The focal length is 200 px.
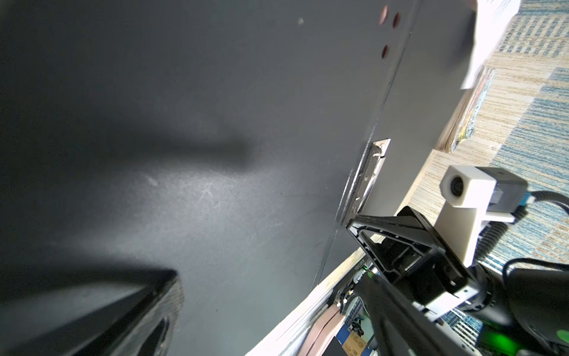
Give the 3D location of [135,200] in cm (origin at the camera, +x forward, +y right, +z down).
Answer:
(6.0, -4.6, 0.7)

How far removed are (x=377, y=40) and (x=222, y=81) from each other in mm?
91

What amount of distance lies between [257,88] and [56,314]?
9.4 cm

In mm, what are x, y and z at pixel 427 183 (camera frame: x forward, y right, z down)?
(641, 447, 16)

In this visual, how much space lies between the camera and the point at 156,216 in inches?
2.61

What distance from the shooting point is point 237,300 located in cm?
13.8

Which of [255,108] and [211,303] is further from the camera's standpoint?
[211,303]

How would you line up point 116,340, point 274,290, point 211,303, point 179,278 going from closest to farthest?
point 116,340 < point 179,278 < point 211,303 < point 274,290

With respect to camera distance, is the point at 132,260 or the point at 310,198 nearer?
the point at 132,260

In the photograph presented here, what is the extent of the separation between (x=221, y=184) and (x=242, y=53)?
0.147 ft

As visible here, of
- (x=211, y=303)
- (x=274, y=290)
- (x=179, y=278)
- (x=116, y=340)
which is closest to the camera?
(x=116, y=340)

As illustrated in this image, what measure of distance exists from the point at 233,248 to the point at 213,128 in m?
0.064

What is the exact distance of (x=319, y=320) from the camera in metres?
0.389

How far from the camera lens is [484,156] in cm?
54.6

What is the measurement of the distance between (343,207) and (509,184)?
0.137m

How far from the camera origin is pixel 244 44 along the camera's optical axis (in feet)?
0.198

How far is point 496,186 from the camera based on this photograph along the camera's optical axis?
0.182 m

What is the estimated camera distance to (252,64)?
0.065m

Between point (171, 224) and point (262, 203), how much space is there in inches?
1.71

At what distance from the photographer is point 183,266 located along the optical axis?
8.6 centimetres

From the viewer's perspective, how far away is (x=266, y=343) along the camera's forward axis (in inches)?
9.58

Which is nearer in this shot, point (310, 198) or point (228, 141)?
point (228, 141)

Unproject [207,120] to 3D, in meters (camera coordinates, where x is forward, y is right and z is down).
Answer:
(0.063, -0.025, -0.017)
